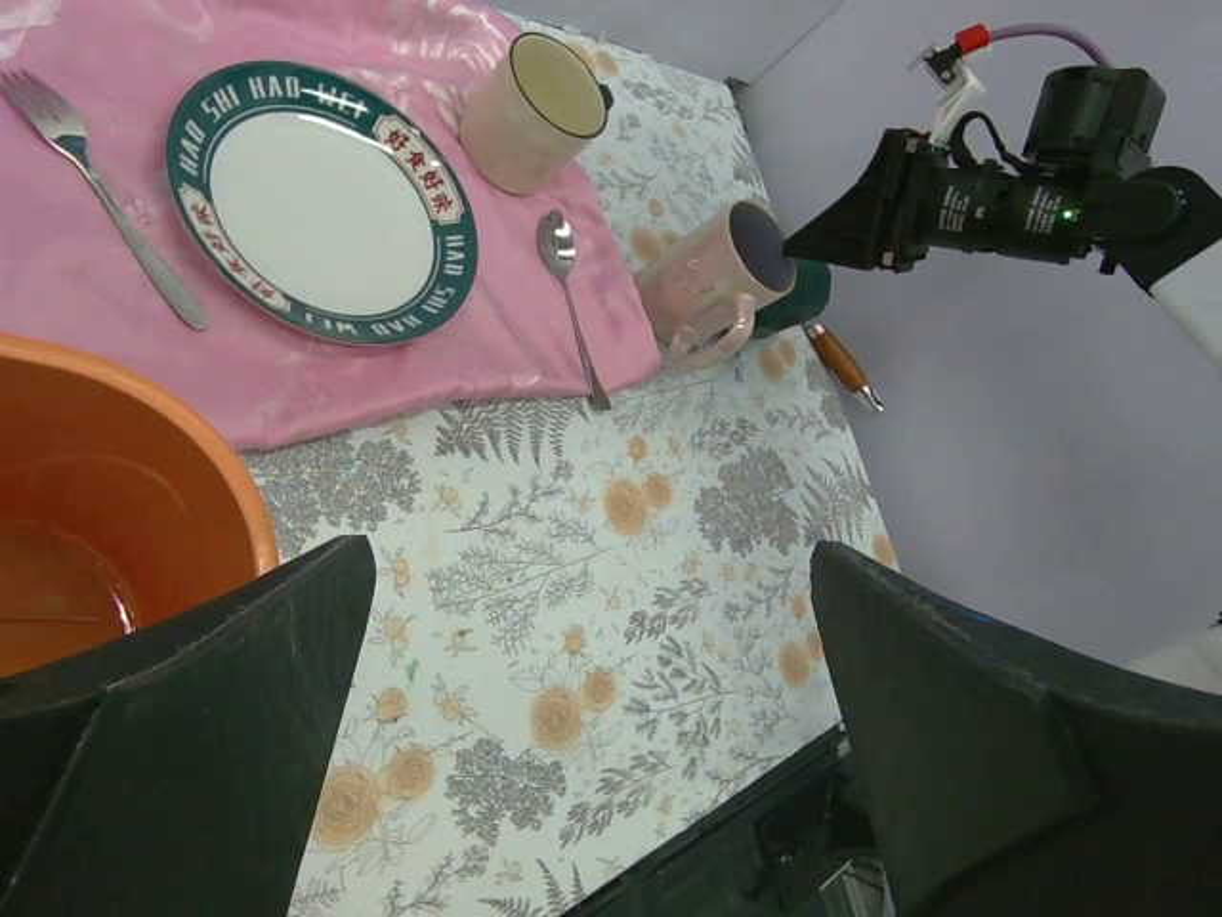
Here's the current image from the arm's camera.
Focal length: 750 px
is the mug at pixel x=541, y=106 thinner than 5 cm across
a: Yes
b: No
b: No

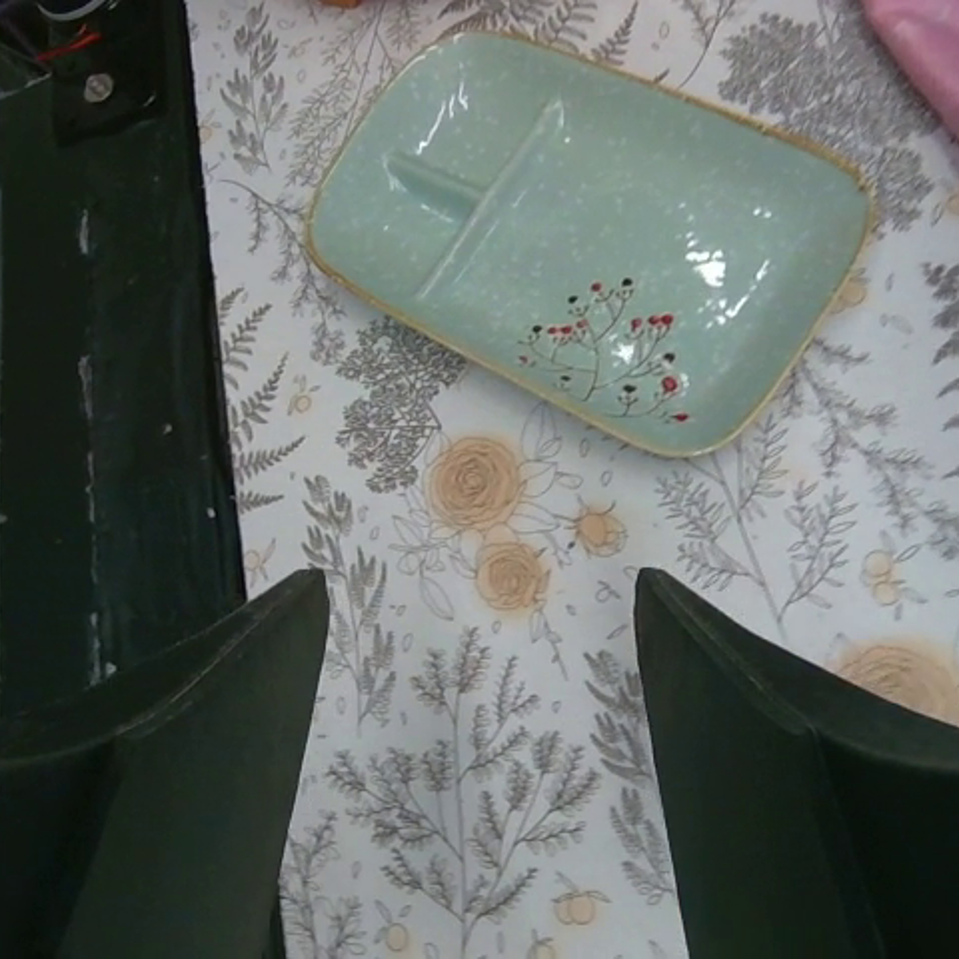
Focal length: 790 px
is the pale green divided tray at pixel x=634, y=250 thinner than 30 cm across
a: No
b: Yes
b: Yes

